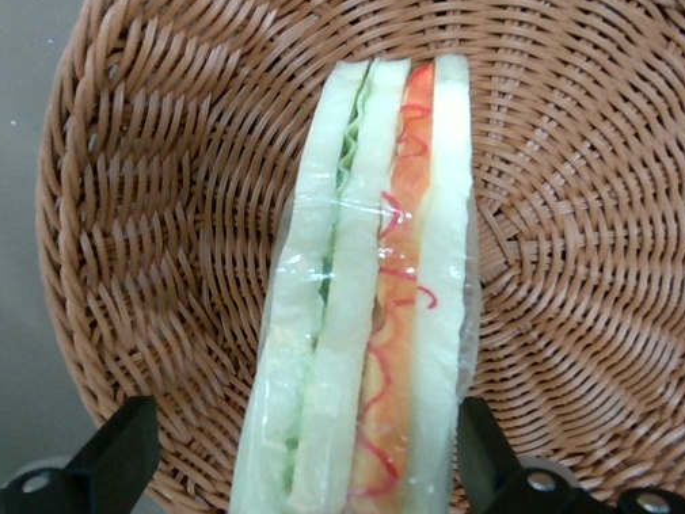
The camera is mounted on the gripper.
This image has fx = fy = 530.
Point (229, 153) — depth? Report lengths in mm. 208 millimetres
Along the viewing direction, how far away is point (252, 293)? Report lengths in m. 0.222 metres
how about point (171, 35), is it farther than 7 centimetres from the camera yes
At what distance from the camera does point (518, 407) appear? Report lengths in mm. 225 millimetres
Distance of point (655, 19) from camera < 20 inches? yes
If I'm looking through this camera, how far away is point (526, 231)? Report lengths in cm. 20.4 centimetres
